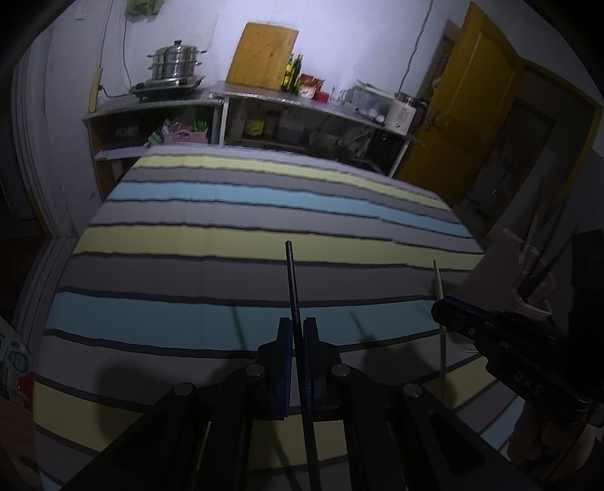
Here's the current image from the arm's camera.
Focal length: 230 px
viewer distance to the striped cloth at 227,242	26 centimeters.
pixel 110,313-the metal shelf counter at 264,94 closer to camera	Pixel 110,313.
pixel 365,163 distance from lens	148 centimeters.
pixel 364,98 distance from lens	111 centimeters.
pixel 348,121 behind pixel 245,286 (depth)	104 centimeters.
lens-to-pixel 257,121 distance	117 centimeters.
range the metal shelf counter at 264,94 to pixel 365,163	88 centimeters.
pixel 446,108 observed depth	99 centimeters.
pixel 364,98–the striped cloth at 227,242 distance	138 centimeters.
